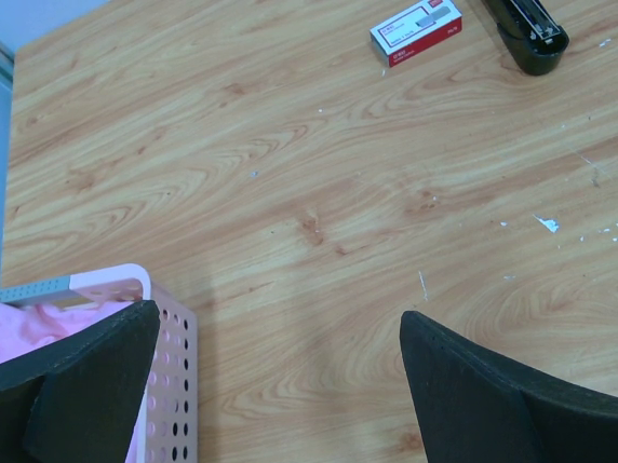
Please estimate how far the red-and-white box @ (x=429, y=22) lies ahead of the gripper tips along its pointing axis. Round it. 31 cm
For alignment with the pink perforated basket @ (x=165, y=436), what lateral step should the arm take? Round it. 7 cm to the left
Looking at the gripper, is the red-and-white box off to its left or its right? Right
